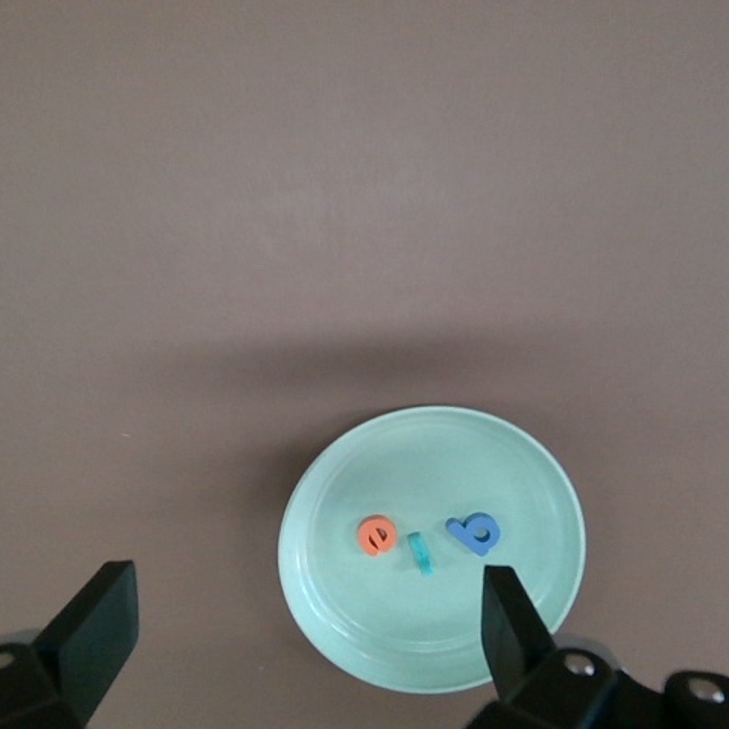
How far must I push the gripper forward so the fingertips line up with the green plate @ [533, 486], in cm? 21.2
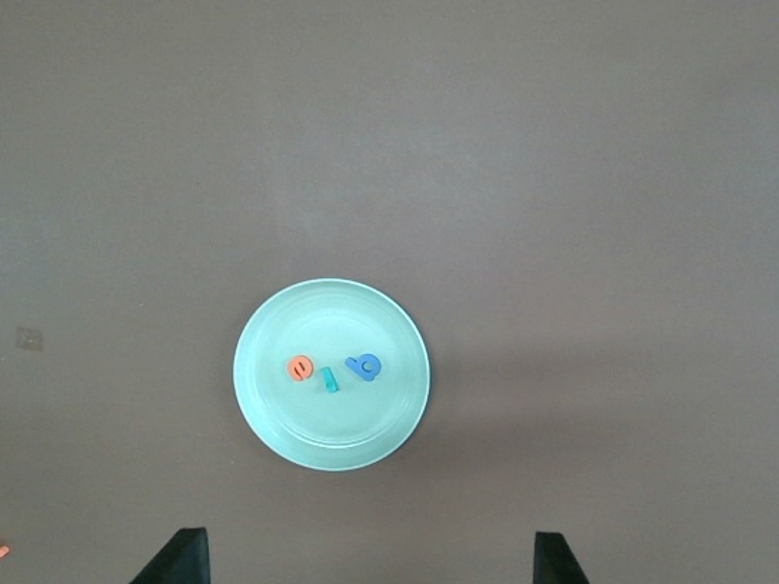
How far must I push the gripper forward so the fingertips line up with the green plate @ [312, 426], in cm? 41.7
